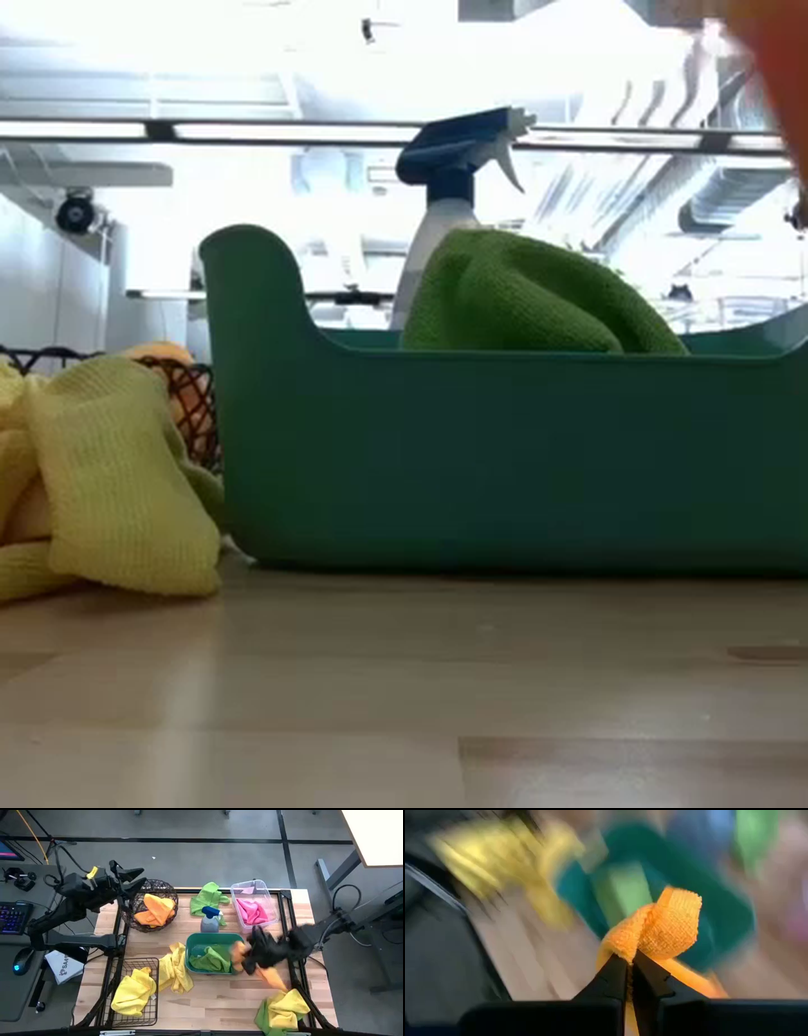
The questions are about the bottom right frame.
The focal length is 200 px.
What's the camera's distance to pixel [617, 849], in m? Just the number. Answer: 0.385
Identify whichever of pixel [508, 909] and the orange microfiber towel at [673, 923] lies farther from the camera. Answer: pixel [508, 909]
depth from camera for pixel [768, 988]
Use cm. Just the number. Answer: 31.5
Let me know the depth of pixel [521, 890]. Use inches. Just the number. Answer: 19.8
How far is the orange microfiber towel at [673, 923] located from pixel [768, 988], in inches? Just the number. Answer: 11.9
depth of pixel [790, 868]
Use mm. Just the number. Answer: 345
